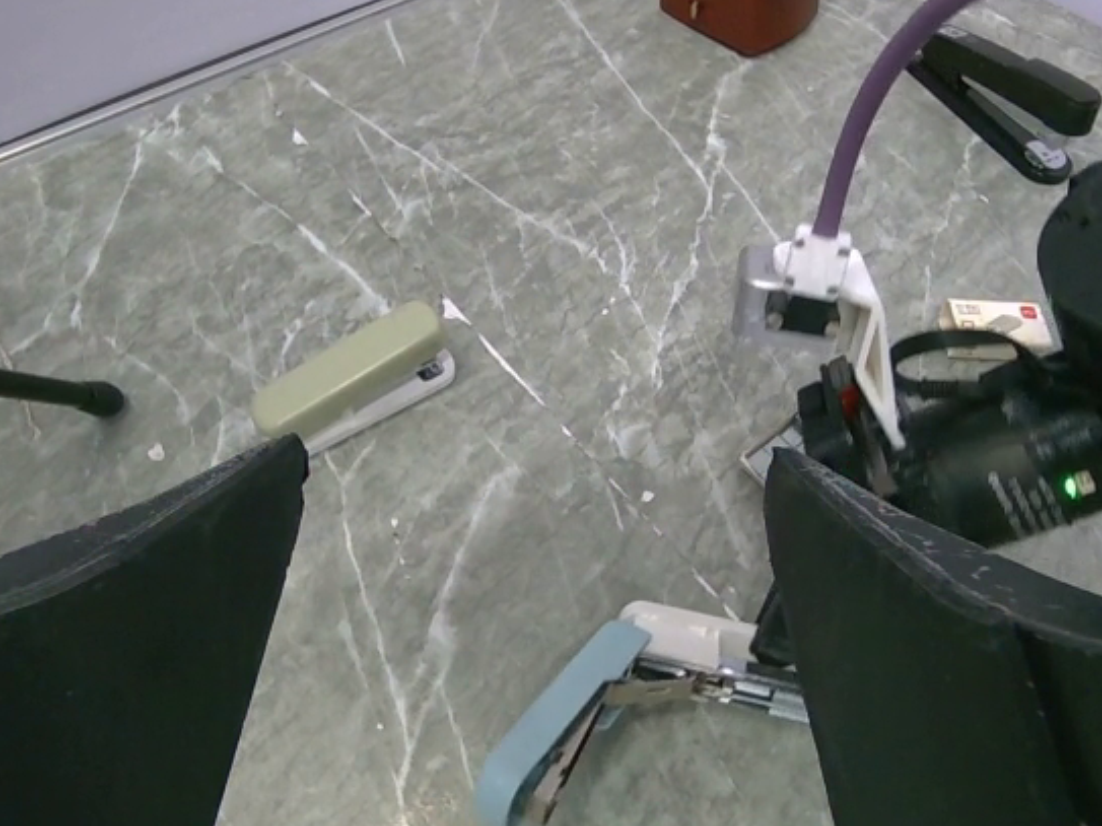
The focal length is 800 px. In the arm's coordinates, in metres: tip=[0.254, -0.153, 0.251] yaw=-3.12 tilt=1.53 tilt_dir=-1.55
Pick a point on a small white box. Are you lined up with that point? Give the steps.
Small white box: pixel (987, 313)
Going straight down, the gripper lands at: (542, 706)
Offset right in the image ≈ 0.251 m
Offset up in the image ≈ 0.227 m
Image right, in the arm's axes = (cos(yaw), sin(yaw)) = (cos(-3.12), sin(-3.12)) = (-1.000, -0.022)
Image up, in the arm's axes = (-sin(yaw), cos(yaw)) = (0.022, -1.000)
Move = offset right × image right + offset up × image up = 0.251 × (-1.000, -0.022) + 0.227 × (0.022, -1.000) = (-0.246, -0.233) m
New position = tip + move = (0.254, -0.153) + (-0.246, -0.233) = (0.008, -0.386) m
Length of the move = √((-0.246)² + (-0.233)²) = 0.339 m
Lined up (within 0.02 m)? 0.339 ≥ 0.02, so no
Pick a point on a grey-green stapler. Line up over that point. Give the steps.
Grey-green stapler: pixel (354, 374)
Going straight down, the gripper lands at: (542, 706)
Offset right in the image ≈ -0.098 m
Offset up in the image ≈ 0.157 m
Image right, in the arm's axes = (cos(yaw), sin(yaw)) = (cos(-3.12), sin(-3.12)) = (-1.000, -0.022)
Image up, in the arm's axes = (-sin(yaw), cos(yaw)) = (0.022, -1.000)
Move = offset right × image right + offset up × image up = -0.098 × (-1.000, -0.022) + 0.157 × (0.022, -1.000) = (0.101, -0.155) m
New position = tip + move = (0.254, -0.153) + (0.101, -0.155) = (0.355, -0.308) m
Length of the move = √(0.101² + (-0.155)²) = 0.185 m
Already lined up (within 0.02 m)? 0.185 ≥ 0.02, so no
